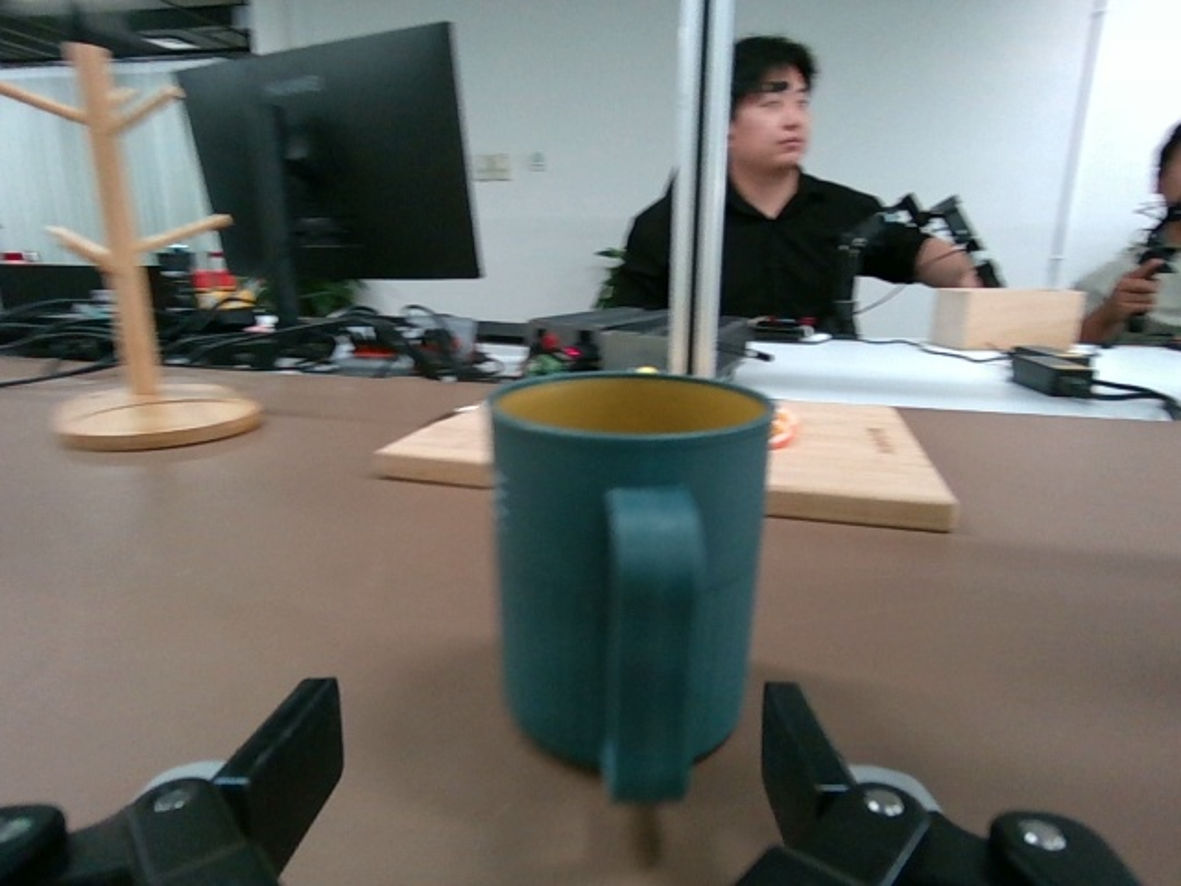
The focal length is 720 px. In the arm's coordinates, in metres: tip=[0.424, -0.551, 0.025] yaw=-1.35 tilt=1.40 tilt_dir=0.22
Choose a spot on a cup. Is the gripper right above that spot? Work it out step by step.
Cup: pixel (630, 471)
Where the gripper would land: (552, 835)
Gap right in the image ≈ 0.018 m
Gap up in the image ≈ 0.015 m
Image right, in the arm's axes = (cos(yaw), sin(yaw)) = (cos(-1.35), sin(-1.35)) = (0.219, -0.976)
Image up, in the arm's axes = (-sin(yaw), cos(yaw)) = (0.976, 0.219)
Move = gap right × image right + gap up × image up = 0.018 × (0.219, -0.976) + 0.015 × (0.976, 0.219) = (0.019, -0.014) m
Goal = tip + move = (0.424, -0.551) + (0.019, -0.014) = (0.443, -0.565) m
Length of the move = √(0.019² + (-0.014)²) = 0.024 m
Lined up (within 0.02 m)? 0.024 ≥ 0.02, so no
